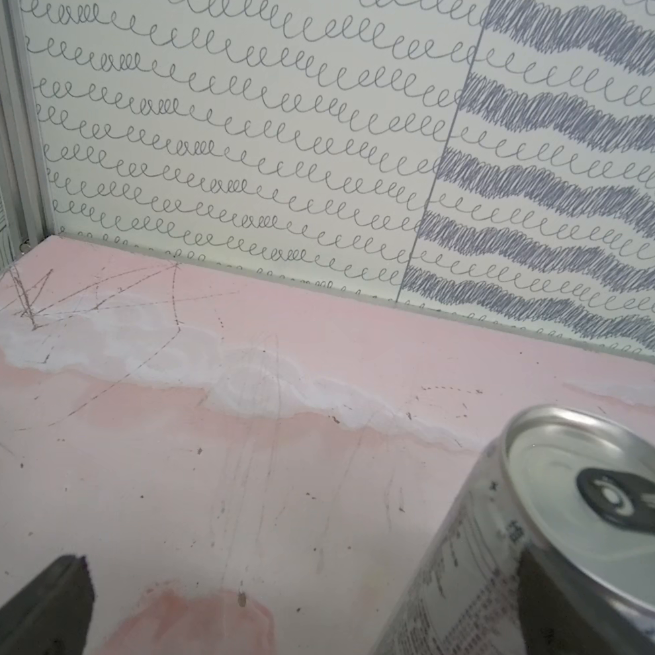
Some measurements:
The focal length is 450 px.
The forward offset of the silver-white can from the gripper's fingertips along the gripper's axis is 2 cm.
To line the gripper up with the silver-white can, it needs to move 7 cm to the right.
